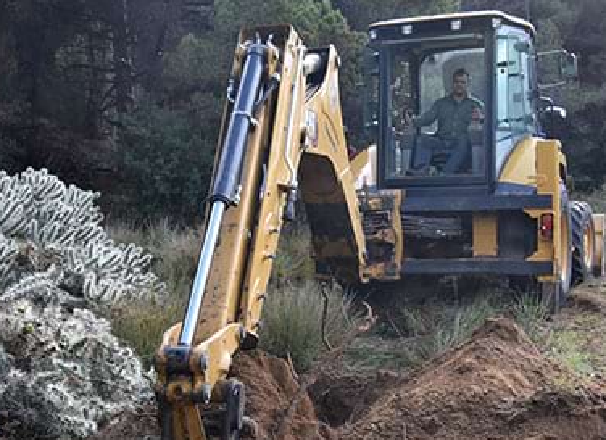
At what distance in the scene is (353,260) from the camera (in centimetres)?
773

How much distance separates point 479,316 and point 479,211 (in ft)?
3.73

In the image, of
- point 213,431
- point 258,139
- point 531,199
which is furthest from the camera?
point 531,199

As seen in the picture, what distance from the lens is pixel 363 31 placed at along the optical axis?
15.1 m

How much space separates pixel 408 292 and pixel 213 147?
4.10 m

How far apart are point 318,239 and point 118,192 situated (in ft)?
23.0

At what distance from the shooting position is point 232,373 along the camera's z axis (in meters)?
5.56

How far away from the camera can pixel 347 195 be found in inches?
276

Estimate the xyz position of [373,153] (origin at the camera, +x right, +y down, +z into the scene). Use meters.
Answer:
(0.71, -0.67, 10.50)

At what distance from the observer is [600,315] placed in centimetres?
1003

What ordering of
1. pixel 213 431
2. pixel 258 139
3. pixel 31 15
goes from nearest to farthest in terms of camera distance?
pixel 213 431, pixel 258 139, pixel 31 15

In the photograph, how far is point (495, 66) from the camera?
32.2 ft

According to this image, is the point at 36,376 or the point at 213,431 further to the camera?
the point at 36,376

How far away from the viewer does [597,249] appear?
12869 mm

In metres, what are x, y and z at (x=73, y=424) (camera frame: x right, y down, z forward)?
(-1.26, 1.13, 5.62)

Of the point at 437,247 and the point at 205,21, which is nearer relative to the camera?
the point at 437,247

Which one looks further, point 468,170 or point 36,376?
point 468,170

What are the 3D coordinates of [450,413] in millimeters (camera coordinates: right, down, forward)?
(740, 970, 5131)

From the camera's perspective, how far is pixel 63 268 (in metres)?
8.49

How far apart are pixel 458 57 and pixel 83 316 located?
5.12 metres

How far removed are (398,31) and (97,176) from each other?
19.3ft

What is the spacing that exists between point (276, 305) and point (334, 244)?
812 millimetres

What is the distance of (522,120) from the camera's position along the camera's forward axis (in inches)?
414
